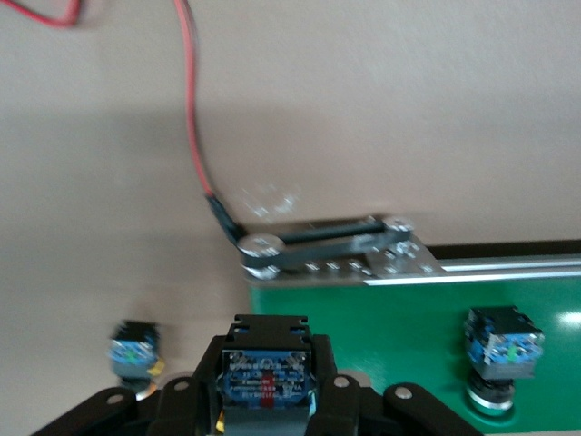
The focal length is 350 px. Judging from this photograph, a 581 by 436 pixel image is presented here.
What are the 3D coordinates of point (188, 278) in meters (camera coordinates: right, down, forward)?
(-0.093, 0.050, 0.311)

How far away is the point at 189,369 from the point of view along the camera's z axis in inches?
13.87

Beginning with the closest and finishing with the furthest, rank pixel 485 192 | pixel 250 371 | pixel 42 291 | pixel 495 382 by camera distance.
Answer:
pixel 250 371 < pixel 495 382 < pixel 485 192 < pixel 42 291

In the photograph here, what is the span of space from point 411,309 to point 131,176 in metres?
0.23

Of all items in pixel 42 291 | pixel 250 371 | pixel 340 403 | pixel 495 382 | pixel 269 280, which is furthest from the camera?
pixel 42 291

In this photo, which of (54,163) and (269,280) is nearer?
(269,280)

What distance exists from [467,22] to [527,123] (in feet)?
0.30

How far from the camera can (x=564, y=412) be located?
281mm

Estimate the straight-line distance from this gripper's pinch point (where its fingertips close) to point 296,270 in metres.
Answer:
0.08

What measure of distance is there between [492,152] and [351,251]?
0.14 metres

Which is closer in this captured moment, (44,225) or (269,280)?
(269,280)

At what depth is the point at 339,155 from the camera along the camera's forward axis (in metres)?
0.27

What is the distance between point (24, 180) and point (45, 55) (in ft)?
0.32

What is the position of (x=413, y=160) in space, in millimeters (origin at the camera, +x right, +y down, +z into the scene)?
(94, -48, 275)

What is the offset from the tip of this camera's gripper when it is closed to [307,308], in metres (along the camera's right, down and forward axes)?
(0.020, -0.003, 0.079)

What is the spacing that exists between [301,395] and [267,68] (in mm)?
211

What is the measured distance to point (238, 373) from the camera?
0.418 ft

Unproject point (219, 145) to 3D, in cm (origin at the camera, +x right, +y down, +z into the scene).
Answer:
(-5.7, -5.8, 26.8)

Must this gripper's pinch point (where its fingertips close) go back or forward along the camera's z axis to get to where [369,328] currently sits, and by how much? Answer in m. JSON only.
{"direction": "forward", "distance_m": 0.086}

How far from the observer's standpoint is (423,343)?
0.26m

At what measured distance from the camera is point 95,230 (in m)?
0.29

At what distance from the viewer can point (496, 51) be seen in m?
0.25

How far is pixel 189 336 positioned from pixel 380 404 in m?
0.26

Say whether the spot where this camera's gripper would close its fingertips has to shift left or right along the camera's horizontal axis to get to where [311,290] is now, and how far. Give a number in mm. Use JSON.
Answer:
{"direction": "right", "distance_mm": 23}

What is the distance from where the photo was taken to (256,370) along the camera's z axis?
12.7 centimetres

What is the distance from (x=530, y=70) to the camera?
0.25 meters
